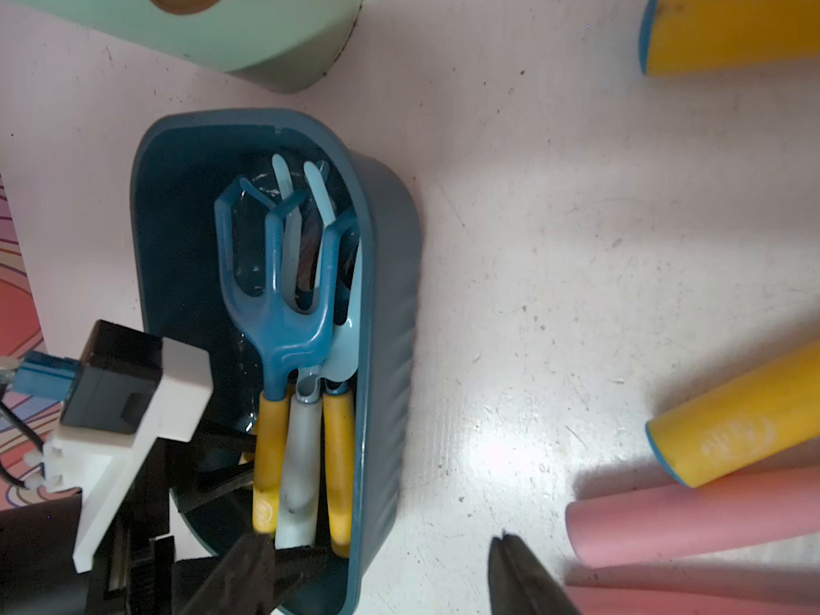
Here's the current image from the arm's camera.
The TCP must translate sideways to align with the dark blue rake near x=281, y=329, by 60 mm to the left.
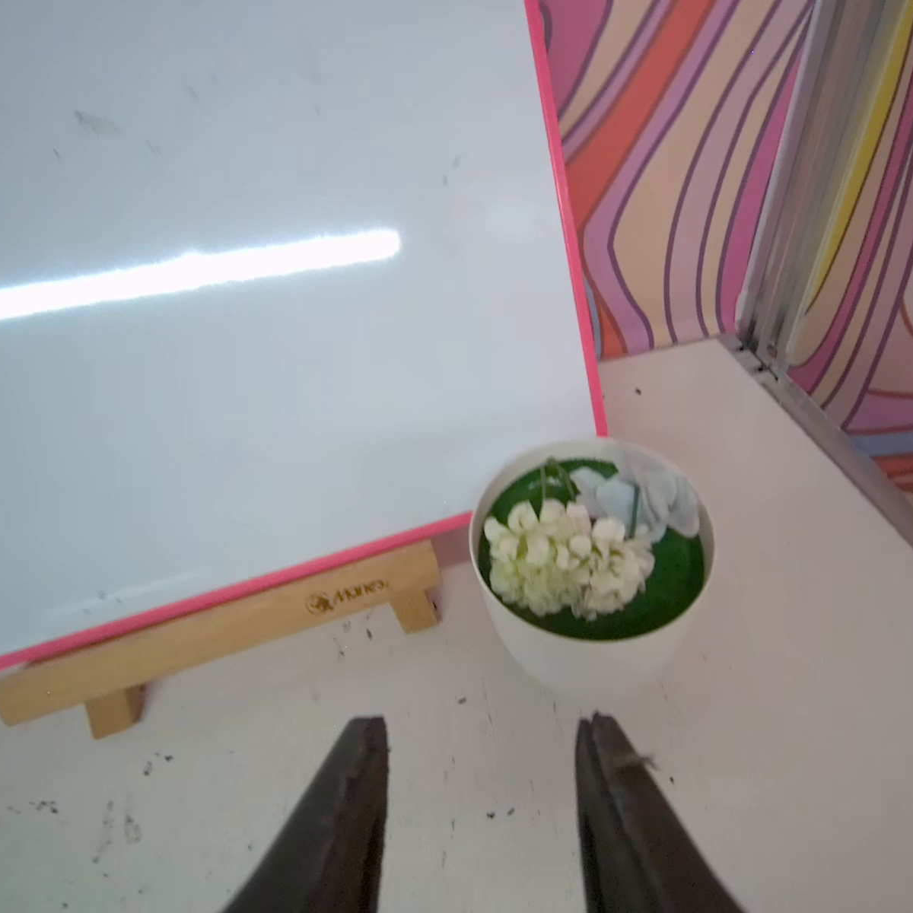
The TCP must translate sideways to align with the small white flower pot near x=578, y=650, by 29 mm to the right.
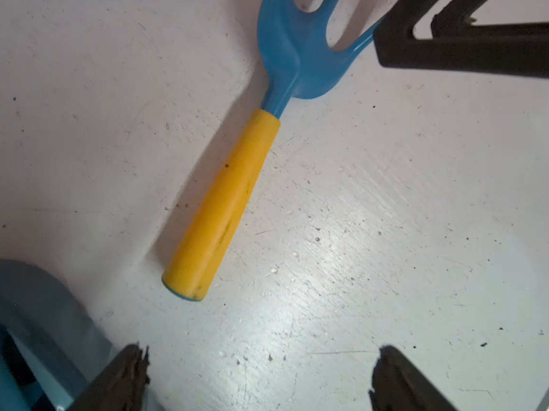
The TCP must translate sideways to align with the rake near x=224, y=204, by 18 mm to the left.
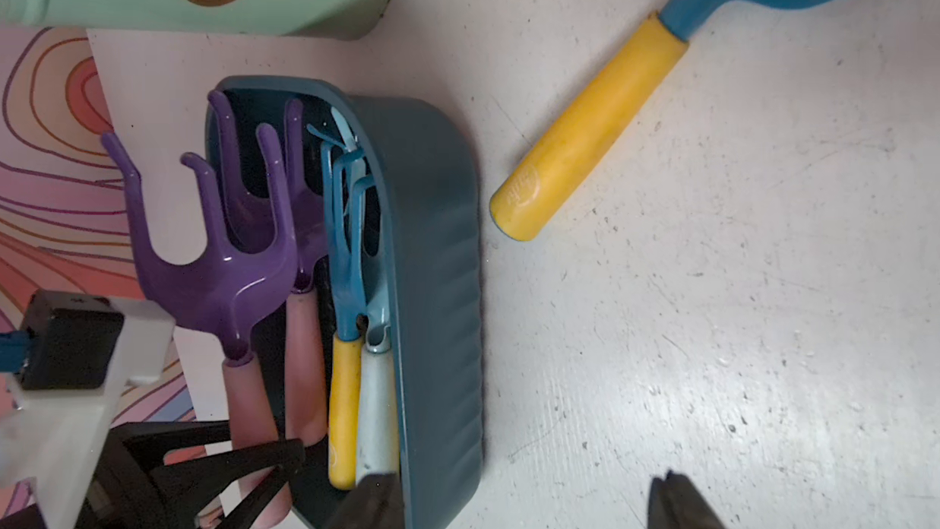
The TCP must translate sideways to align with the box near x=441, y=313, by 45 mm to the left.
